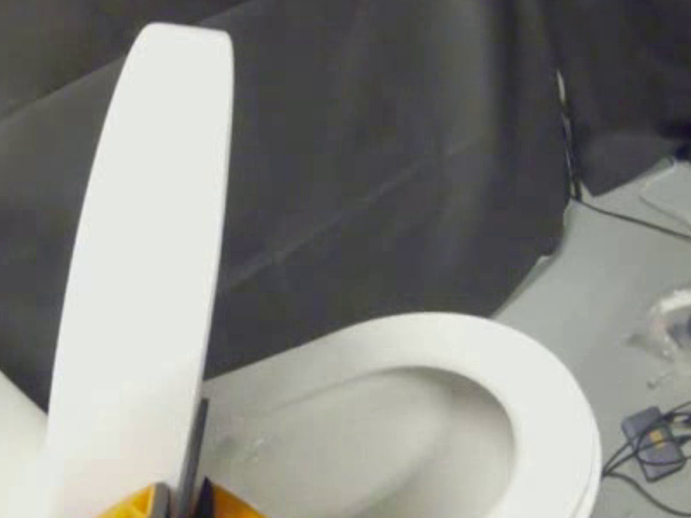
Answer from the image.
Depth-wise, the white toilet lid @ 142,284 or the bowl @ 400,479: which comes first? The white toilet lid.
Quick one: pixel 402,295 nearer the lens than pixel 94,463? No.
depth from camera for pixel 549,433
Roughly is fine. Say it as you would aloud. Thirty-seven centimetres.
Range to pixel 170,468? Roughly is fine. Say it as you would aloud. Twelve centimetres.
